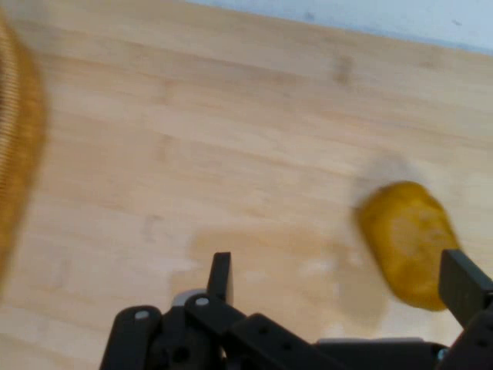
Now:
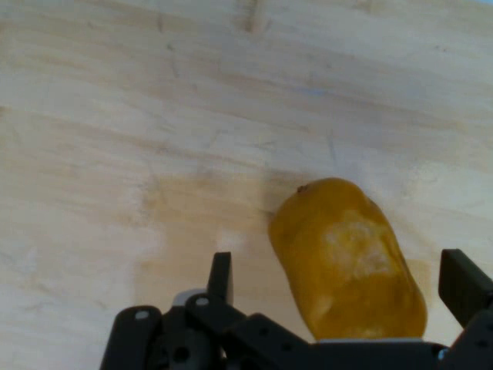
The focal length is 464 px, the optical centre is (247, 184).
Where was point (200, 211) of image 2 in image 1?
[306, 207]
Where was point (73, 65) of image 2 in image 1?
[220, 107]
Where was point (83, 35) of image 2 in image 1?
[227, 87]
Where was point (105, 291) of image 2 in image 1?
[238, 262]
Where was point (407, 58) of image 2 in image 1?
[460, 100]
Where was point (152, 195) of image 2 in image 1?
[272, 195]
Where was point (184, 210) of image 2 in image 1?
[294, 206]
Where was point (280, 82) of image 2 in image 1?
[365, 117]
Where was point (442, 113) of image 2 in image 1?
[488, 139]
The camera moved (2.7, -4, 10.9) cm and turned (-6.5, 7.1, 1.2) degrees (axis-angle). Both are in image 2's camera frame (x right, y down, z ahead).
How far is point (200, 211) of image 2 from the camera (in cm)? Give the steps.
Same point in image 1: (306, 207)
Lens distortion: small
With the camera's turn undone = (306, 207) rotated by (6.5, -7.1, -1.2) degrees = (248, 154)
Parallax in y = 154 - 211 = -57 px
Pixels from centre = 154 - 184 = -30 px
Depth = (focal length * move down - pixels from centre * move ahead) / parallax = (464 * (-4) - (-30) * 10.9) / (-57) = (-1856 - (-327)) / (-57) = -1529 / (-57) = 26.8 cm
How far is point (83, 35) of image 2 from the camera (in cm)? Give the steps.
Same point in image 1: (227, 87)
Lens distortion: small
With the camera's turn undone = (227, 87) rotated by (6.5, -7.1, -1.2) degrees = (164, 30)
Parallax in x = 164 - 83 = 81 px
Pixels from centre = 164 - 247 = -83 px
Depth = (focal length * move right - pixels from centre * move ahead) / parallax = (464 * 2.7 - (-83) * 10.9) / 81 = (1252.8 - (-904.7)) / 81 = 2157.5 / 81 = 26.6 cm
